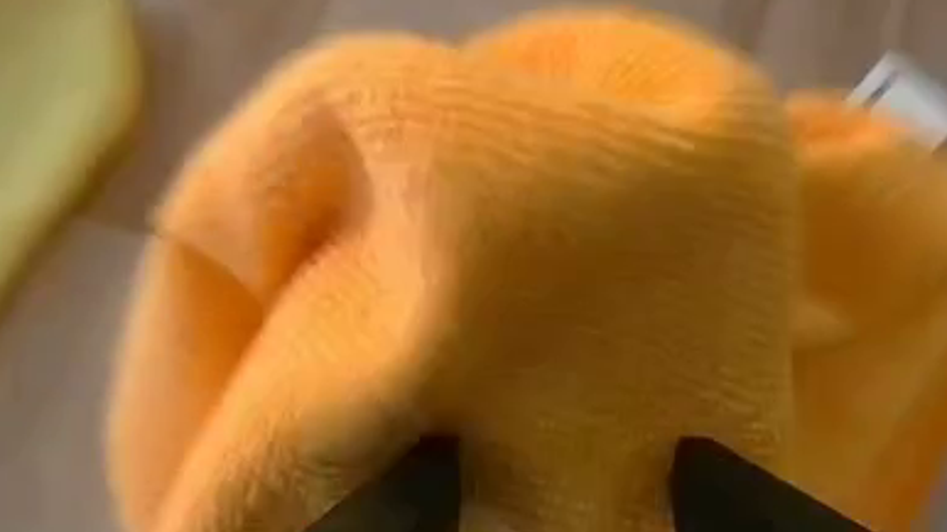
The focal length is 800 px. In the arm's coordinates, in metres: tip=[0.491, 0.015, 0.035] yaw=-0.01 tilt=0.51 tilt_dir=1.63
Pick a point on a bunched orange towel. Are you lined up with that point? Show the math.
Bunched orange towel: at (548, 312)
Going straight down, the gripper lands at: (577, 479)
Gap right in the picture: about -0.003 m
Gap up in the picture: about 0.019 m
Picture right, in the arm's axes = (cos(yaw), sin(yaw)) = (cos(-0.01), sin(-0.01)) = (1.000, -0.010)
Picture up, in the arm's axes = (-sin(yaw), cos(yaw)) = (0.010, 1.000)
Move = gap right * picture right + gap up * picture up = -0.003 * (1.000, -0.010) + 0.019 * (0.010, 1.000) = (-0.003, 0.019) m
Goal = tip + move = (0.491, 0.015) + (-0.003, 0.019) = (0.488, 0.034) m
Length of the move = sqrt((-0.003)^2 + 0.019^2) = 0.019 m
Lined up (within 0.02 m)? 0.019 < 0.02, so yes
